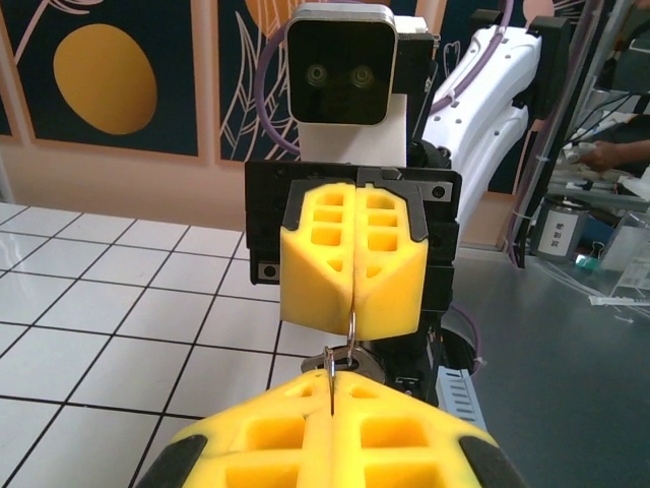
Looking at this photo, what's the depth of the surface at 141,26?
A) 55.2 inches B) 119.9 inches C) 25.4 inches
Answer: C
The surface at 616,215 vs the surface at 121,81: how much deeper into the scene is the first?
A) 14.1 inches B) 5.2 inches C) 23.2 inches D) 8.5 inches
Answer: A
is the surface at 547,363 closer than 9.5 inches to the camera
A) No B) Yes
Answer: A
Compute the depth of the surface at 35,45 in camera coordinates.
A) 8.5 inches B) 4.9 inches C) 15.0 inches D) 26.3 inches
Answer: D
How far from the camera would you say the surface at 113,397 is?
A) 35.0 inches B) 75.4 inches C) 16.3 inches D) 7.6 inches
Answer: C
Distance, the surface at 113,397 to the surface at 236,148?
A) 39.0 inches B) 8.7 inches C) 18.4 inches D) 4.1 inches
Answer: C
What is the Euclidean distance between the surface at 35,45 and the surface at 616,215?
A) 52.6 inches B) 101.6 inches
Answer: A
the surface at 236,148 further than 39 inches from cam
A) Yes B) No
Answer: B
